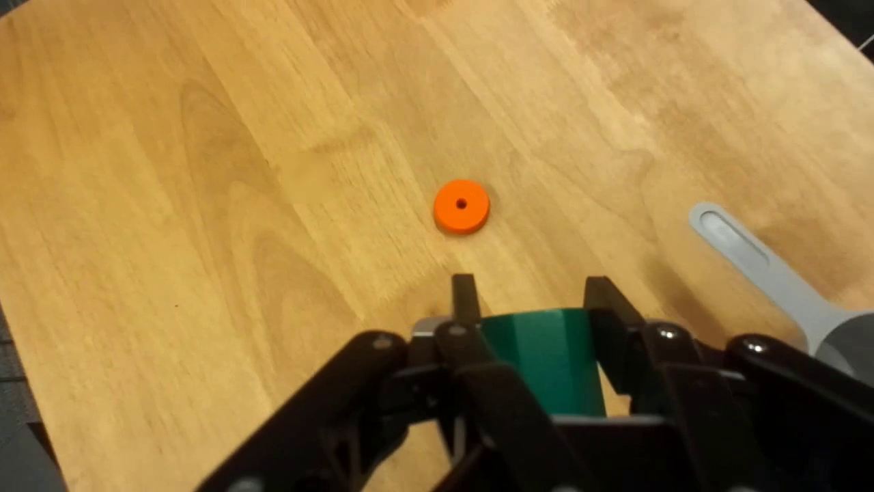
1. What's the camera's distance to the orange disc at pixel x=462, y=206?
Approx. 13 in.
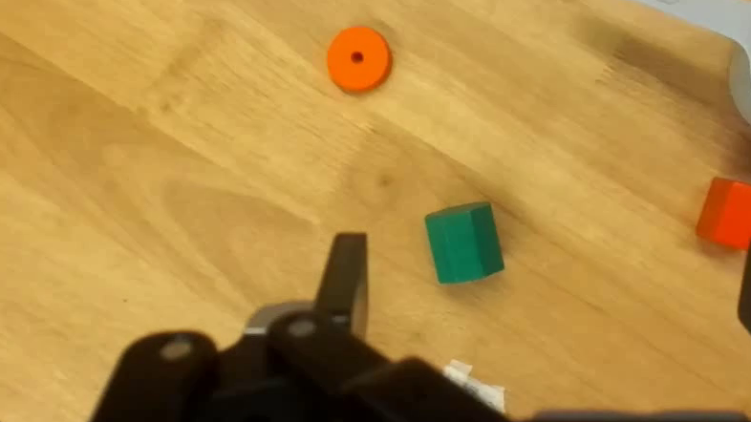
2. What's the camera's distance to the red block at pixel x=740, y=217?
Approx. 14 in.
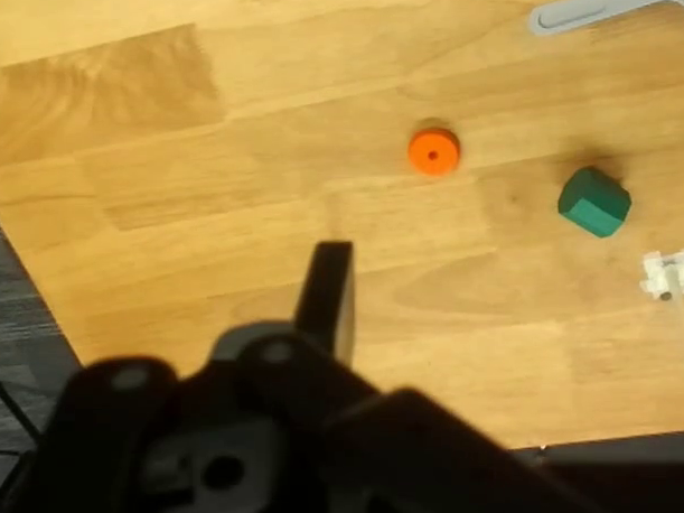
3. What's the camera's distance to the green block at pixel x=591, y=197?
Approx. 22 in.
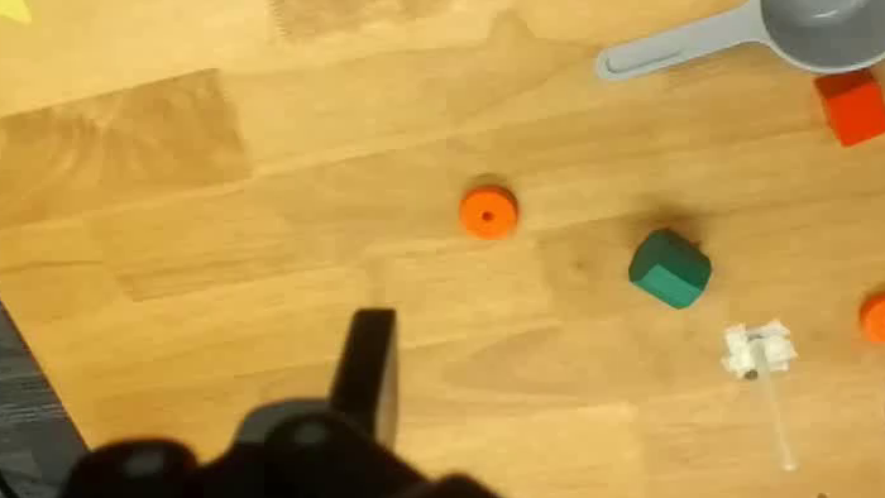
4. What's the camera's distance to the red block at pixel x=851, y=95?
Approx. 20 in.
